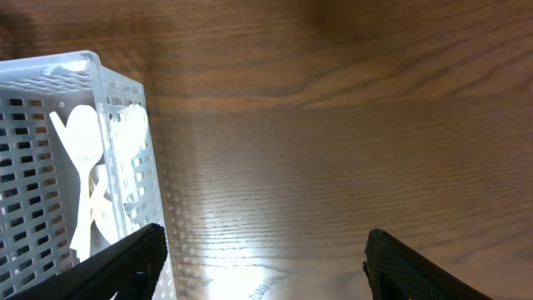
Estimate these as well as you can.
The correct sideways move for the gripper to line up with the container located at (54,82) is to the left.
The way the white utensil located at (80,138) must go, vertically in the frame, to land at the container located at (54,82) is up.
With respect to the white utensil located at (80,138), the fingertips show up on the right side of the frame.
